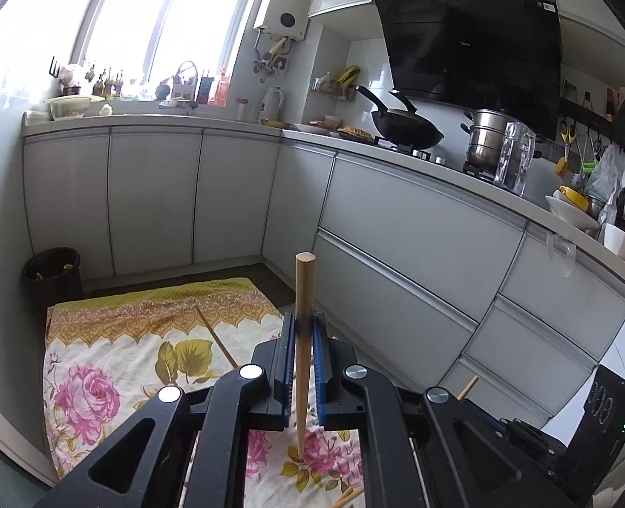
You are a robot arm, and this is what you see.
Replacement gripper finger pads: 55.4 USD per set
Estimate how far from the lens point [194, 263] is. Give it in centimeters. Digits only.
121.0
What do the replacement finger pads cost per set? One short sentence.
They cost 55.4 USD per set.
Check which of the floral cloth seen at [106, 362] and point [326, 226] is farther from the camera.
point [326, 226]
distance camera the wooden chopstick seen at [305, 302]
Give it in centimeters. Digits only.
11.8
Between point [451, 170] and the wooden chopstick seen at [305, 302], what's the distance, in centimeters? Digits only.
70.0
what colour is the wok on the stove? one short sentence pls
The wok is black.
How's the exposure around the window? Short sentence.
The window is blown out to white by bright daylight.
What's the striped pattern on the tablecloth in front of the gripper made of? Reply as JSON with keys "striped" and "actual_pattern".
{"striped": false, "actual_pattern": "floral, with pink flowers and green leaves"}
